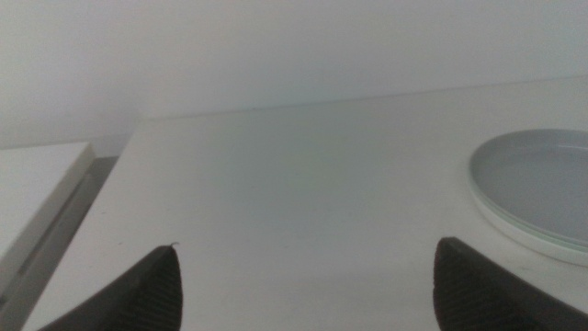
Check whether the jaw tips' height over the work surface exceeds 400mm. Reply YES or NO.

NO

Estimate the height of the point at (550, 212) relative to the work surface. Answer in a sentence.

It's 0mm up.

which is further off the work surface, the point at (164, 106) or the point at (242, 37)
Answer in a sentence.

The point at (242, 37) is higher.

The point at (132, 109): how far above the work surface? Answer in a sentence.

Its height is 19mm.

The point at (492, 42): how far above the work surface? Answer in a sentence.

Its height is 66mm.

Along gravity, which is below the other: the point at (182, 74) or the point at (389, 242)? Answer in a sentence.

It's the point at (389, 242).

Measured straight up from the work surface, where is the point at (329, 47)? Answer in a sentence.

It's 84mm up.

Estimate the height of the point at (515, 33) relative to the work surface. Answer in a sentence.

It's 76mm up.

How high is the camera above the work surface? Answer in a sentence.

The camera is at 252mm.

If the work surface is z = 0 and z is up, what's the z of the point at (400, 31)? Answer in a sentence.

Its height is 96mm.

